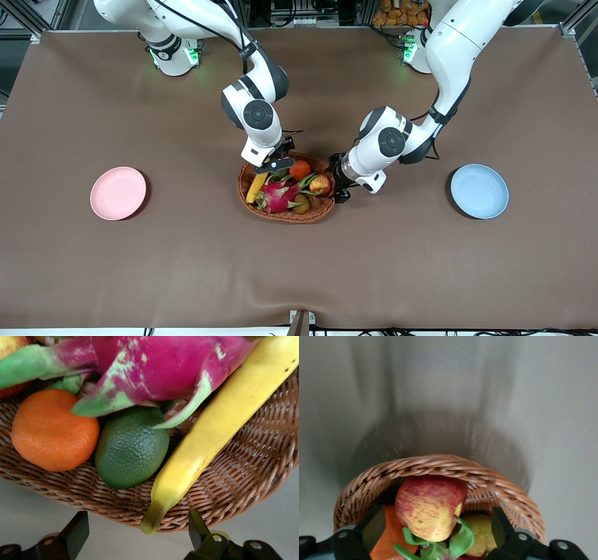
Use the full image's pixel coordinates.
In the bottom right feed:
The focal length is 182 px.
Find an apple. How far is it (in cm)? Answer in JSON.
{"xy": [430, 507], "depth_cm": 15.9}
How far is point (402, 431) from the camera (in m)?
0.212
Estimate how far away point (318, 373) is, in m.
0.186
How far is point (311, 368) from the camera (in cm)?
18.4
